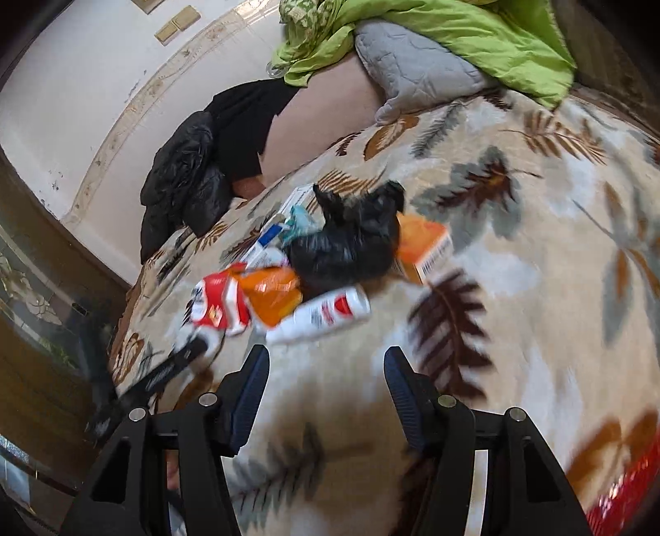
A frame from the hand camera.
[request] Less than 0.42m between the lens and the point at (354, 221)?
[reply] yes
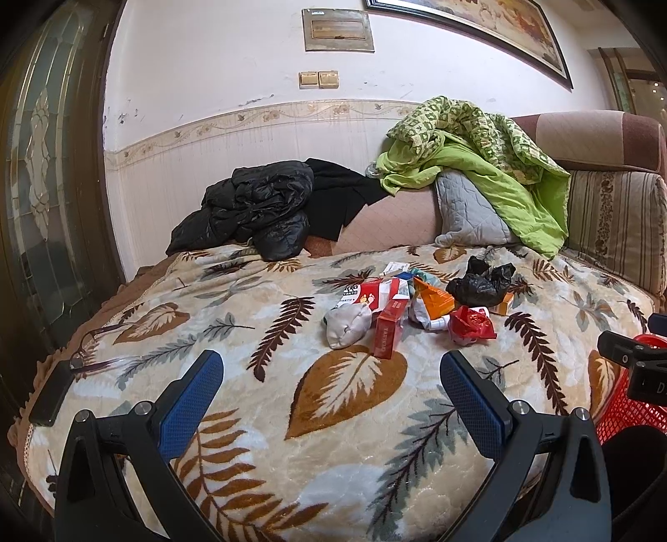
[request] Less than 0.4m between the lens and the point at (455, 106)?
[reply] no
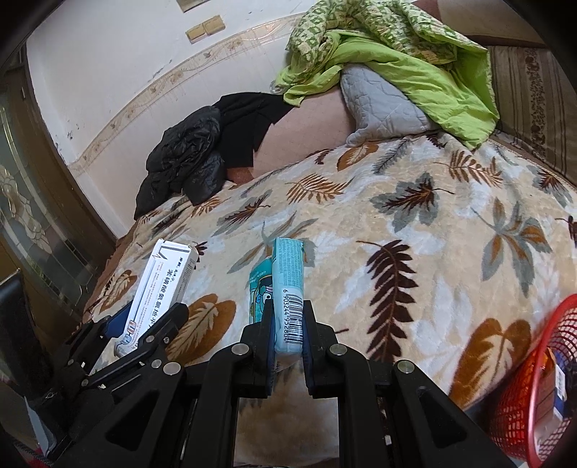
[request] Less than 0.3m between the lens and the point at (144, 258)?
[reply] no
